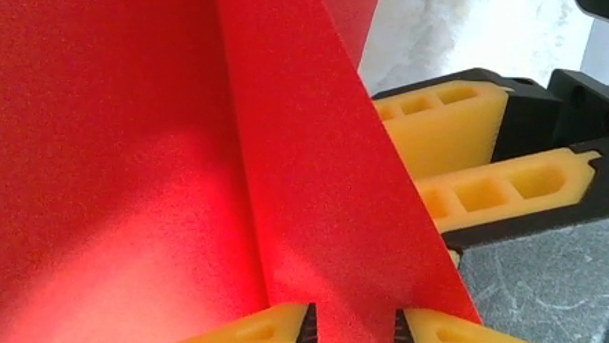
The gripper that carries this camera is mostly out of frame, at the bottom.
gripper line-up move for the red sheet @ (97,240):
2 inches to the left, then 1 inch up
lens-to-red sheet @ (97,240) distance:
4 inches
